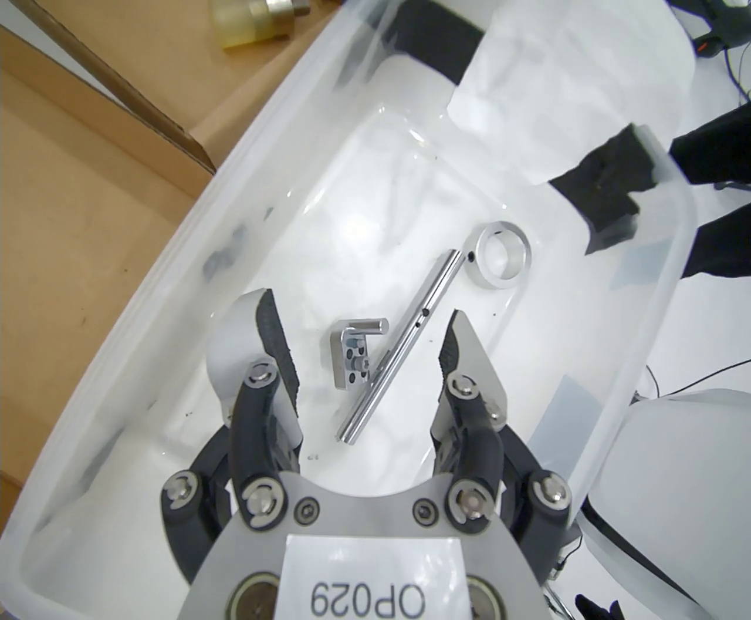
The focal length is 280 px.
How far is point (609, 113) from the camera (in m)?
0.246
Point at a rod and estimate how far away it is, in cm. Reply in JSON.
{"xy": [449, 263], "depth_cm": 20.5}
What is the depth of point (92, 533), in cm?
14.9
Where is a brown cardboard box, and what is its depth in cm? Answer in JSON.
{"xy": [160, 59], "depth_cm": 15.1}
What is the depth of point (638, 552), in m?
0.224
